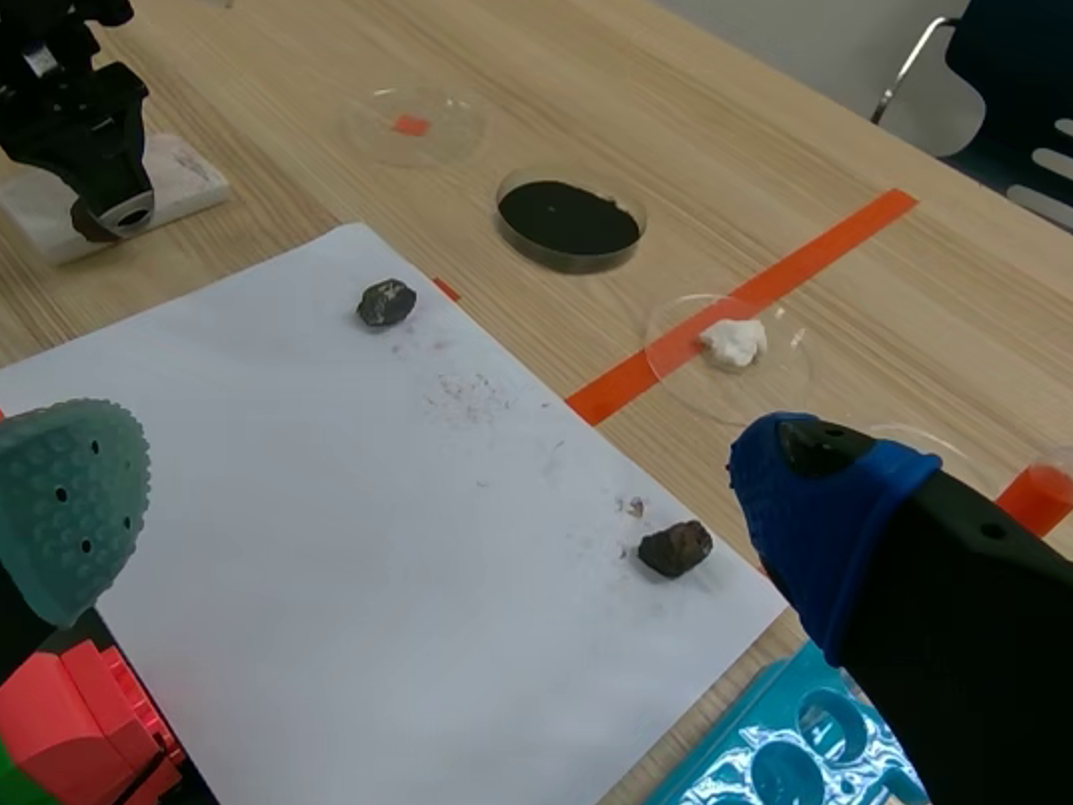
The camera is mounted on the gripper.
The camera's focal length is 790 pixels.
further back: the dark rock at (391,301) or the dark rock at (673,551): the dark rock at (391,301)
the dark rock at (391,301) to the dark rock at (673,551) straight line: 17.4 cm
